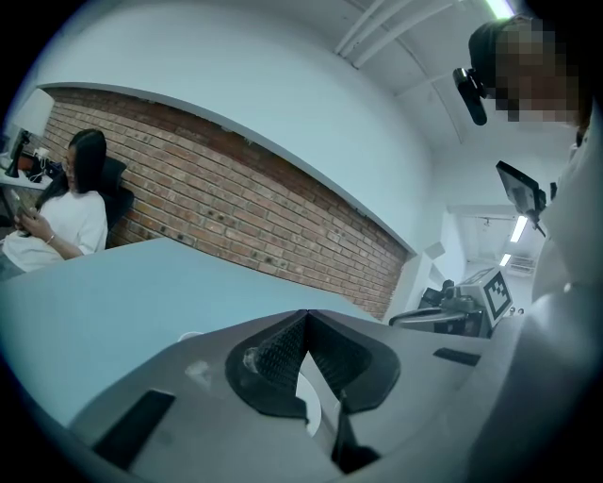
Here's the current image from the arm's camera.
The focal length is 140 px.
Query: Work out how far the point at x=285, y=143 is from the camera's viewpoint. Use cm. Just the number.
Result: 69.0
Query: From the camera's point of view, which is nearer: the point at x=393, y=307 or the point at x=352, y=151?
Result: point at x=352, y=151
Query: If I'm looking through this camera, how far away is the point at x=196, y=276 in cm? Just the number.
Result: 41.0
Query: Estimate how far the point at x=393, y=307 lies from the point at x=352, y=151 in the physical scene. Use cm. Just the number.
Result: 167.7
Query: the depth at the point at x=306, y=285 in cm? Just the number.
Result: 97.9
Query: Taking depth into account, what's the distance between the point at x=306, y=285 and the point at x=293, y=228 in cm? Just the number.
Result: 40.9
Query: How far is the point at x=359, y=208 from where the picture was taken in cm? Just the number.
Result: 102.6
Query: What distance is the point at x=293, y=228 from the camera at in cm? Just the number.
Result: 90.4
